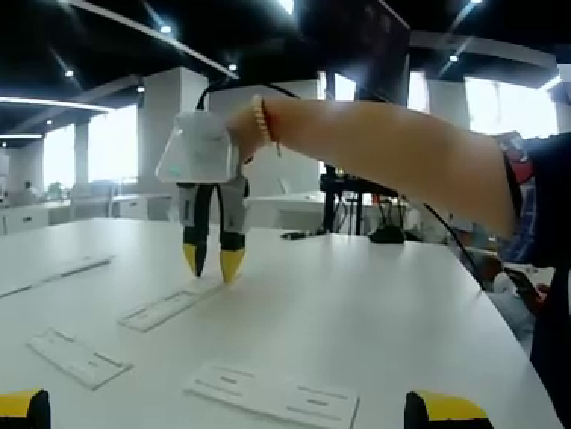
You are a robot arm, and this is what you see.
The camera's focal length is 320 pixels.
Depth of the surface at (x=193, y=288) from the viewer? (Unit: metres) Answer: 0.369 metres from the camera.
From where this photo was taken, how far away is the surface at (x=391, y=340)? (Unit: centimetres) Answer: The depth is 26.4 centimetres.
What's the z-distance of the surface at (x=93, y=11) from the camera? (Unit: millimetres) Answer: It's 2283 millimetres away.
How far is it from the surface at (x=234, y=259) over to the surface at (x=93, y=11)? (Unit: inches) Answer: Close to 131.3 inches.
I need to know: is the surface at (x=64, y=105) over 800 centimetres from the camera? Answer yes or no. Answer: no
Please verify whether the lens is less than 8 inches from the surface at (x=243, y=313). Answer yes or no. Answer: no
